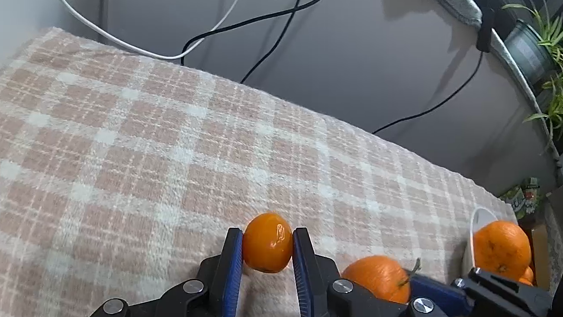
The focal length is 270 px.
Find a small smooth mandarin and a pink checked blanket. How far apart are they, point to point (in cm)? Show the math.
Small smooth mandarin: at (268, 248), depth ≈ 11.6 cm
Pink checked blanket: at (121, 156), depth ≈ 13.1 cm
Offset in the image plane ≈ 9.1 cm
Depth offset = 13.1 − 11.6 = 1.5 cm
Total distance = √(offset in the image plane² + depth offset²) = √(9.1² + 1.5²) = 9.2 cm
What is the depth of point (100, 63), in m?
0.155
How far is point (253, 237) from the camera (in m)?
0.119
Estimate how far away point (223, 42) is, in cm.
32.4
